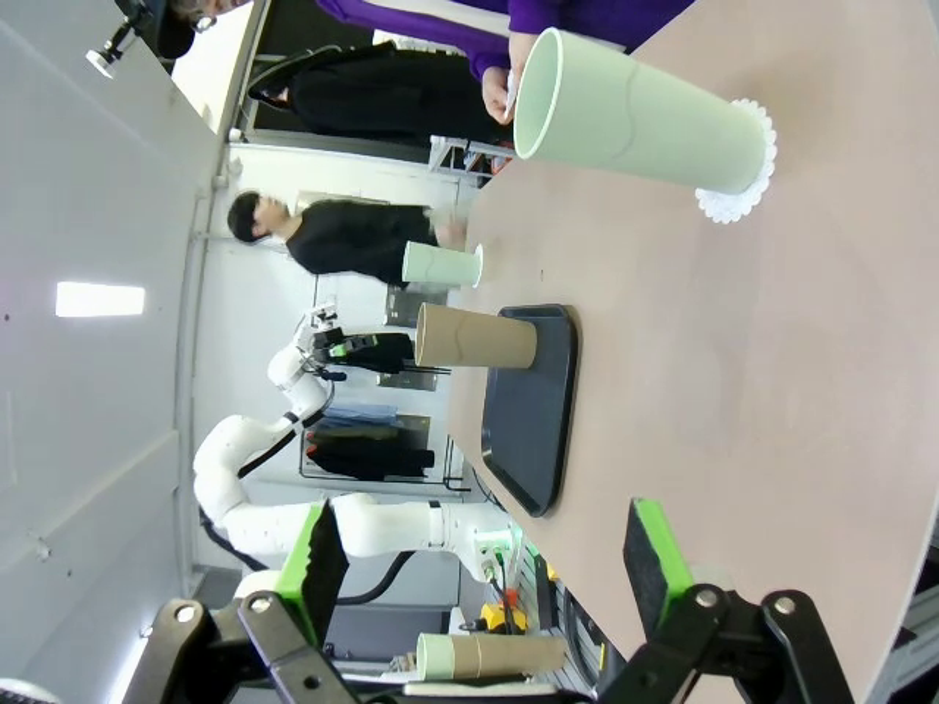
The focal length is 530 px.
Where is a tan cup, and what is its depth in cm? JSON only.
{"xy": [455, 338], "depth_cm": 68.8}
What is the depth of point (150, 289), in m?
3.199
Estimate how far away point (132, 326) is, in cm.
297.0
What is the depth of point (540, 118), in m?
0.338
